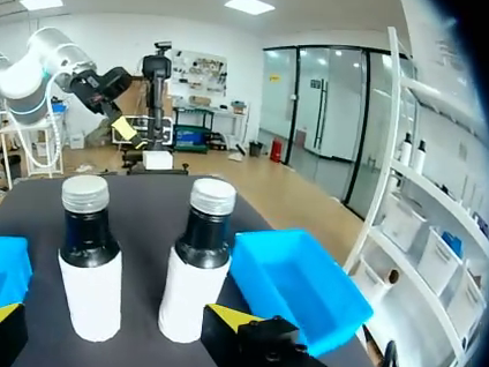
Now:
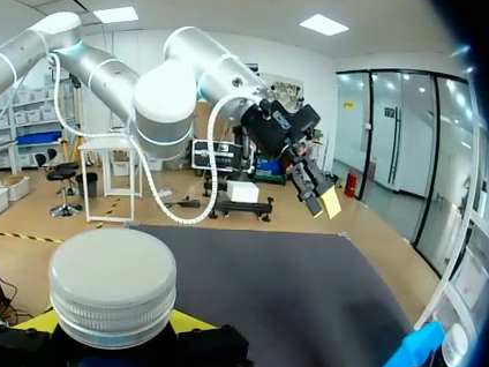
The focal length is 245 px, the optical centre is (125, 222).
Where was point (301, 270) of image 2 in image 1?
[154, 198]
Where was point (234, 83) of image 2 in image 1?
[63, 63]
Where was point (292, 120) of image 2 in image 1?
[101, 80]
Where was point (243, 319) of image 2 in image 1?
hidden
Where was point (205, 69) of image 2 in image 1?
[47, 56]
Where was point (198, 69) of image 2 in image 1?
[42, 57]
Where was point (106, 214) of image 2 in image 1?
hidden
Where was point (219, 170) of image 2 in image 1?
[135, 142]
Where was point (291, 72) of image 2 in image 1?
[216, 49]
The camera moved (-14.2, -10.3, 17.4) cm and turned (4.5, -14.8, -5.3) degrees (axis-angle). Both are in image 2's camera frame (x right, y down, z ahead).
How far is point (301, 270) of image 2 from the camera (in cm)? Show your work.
In image 1: (154, 198)
Lens distortion: too large to triangulate
Depth ≈ 41.9 cm
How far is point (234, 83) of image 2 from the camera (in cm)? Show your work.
In image 1: (63, 63)
Lens distortion: too large to triangulate
Depth ≈ 28.5 cm
